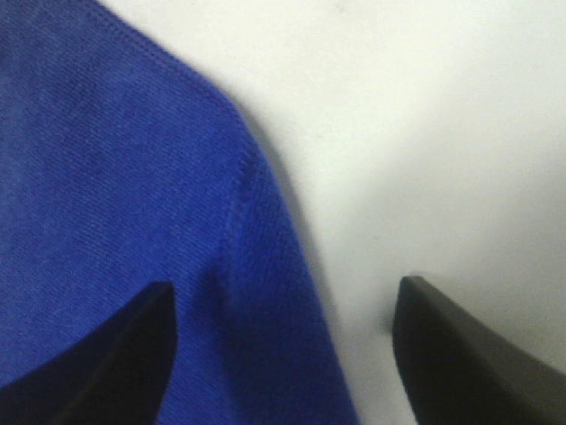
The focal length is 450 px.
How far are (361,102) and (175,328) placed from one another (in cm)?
8.2

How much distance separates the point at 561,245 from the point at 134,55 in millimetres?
130

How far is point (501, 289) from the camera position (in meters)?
0.120

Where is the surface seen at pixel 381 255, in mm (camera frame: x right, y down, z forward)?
(28, 12, 126)

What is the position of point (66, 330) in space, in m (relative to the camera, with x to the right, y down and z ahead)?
(-0.069, 0.037, 0.146)

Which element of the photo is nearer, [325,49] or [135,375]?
[135,375]

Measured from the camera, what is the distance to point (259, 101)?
13.1cm

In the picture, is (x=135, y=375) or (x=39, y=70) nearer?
(x=135, y=375)

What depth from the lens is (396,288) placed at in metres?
0.125

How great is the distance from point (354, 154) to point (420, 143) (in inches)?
0.70

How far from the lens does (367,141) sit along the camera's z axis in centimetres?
12.5

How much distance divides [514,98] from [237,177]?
0.076 meters

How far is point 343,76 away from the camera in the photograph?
126 millimetres

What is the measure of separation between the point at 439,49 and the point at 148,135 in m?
0.086

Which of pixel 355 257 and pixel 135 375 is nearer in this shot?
pixel 135 375

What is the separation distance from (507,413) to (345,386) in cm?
6.0

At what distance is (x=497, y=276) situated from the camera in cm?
12.0

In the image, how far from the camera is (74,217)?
0.143 metres

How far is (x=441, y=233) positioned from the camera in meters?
0.123

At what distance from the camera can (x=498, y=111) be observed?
118mm

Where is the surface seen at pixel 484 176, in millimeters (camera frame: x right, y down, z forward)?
(53, -10, 119)
